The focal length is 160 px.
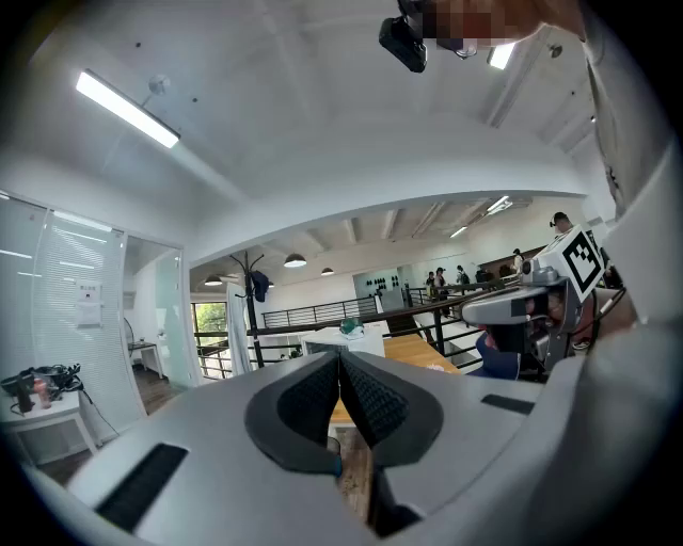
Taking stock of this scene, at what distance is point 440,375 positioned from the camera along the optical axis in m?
0.062

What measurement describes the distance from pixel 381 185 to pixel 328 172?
0.686 meters

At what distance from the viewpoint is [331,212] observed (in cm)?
173.0

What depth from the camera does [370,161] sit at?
169.8cm

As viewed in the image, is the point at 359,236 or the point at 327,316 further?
the point at 327,316

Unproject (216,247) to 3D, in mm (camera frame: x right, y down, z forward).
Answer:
(-1807, -380, 2040)

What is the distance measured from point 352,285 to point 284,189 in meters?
5.532

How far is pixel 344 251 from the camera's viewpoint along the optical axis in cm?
691.0

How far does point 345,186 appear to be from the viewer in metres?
1.734

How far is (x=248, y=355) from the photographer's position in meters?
1.152

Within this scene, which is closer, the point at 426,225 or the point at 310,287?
the point at 426,225

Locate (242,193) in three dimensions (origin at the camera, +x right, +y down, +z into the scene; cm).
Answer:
(-143.4, -121.1, 207.5)

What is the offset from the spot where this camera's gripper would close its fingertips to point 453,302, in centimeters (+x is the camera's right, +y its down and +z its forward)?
(116.4, 24.2, 130.4)

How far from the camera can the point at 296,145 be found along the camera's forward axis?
1948mm

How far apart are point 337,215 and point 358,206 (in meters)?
0.253

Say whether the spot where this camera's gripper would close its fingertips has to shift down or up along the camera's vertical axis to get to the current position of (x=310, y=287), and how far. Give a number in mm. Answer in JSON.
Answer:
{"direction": "down", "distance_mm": 601}

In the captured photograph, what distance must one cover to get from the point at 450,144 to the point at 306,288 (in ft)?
22.956

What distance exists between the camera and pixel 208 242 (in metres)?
2.096

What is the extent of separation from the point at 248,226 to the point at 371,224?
441.8 cm

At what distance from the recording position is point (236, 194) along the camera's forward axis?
2.103 meters

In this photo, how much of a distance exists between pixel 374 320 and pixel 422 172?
177.2 centimetres

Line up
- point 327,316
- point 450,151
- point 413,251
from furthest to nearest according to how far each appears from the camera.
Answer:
1. point 327,316
2. point 413,251
3. point 450,151

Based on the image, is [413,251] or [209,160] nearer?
[209,160]

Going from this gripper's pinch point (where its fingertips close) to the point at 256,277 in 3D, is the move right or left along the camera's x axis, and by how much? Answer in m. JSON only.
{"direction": "left", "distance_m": 0.684}

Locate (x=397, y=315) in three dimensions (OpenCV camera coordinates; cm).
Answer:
(60.7, 42.5, 154.3)

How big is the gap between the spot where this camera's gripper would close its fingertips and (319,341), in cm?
79.5

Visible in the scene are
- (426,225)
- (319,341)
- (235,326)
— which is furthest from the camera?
(426,225)
